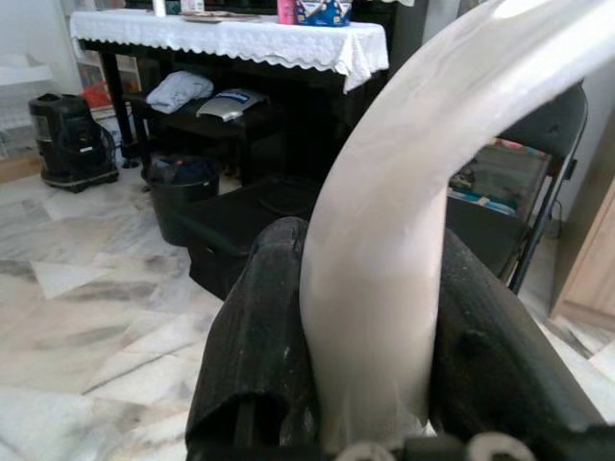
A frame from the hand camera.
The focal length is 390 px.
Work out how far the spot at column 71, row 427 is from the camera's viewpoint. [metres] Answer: From the viewpoint of this photo, the spot at column 71, row 427 is 0.803 metres away.
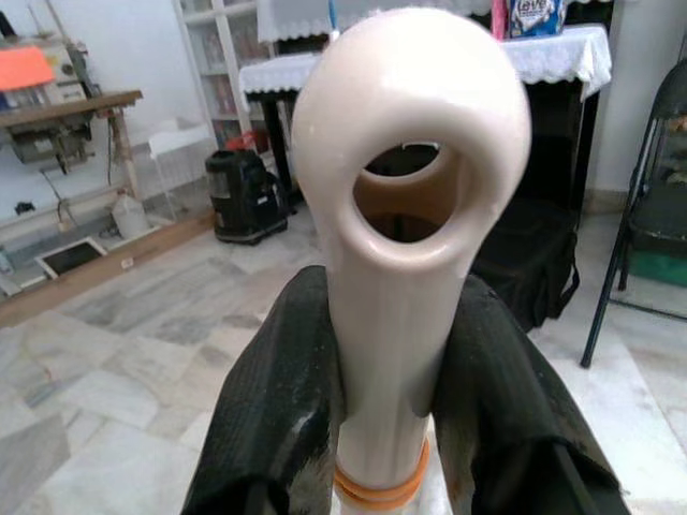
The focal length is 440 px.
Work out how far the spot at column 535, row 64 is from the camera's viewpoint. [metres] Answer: From the viewpoint of this photo, the spot at column 535, row 64 is 1.159 metres away.
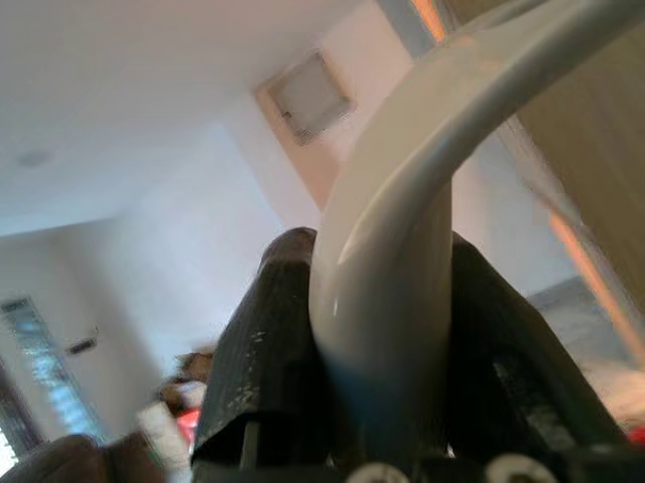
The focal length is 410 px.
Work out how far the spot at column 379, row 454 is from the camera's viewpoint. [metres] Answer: From the viewpoint of this photo, the spot at column 379, row 454 is 0.062 metres away.
